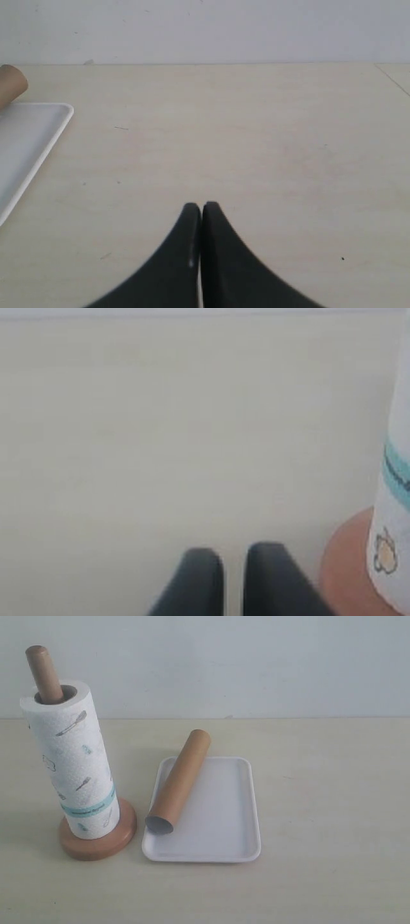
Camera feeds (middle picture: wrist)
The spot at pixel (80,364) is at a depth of 59.9 cm.
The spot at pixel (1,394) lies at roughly 56.2 cm from the camera.
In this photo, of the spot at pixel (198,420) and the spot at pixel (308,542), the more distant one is the spot at pixel (198,420).
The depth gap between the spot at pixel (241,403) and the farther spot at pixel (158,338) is 9.7 cm.
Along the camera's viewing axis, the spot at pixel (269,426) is 51.2 cm out.
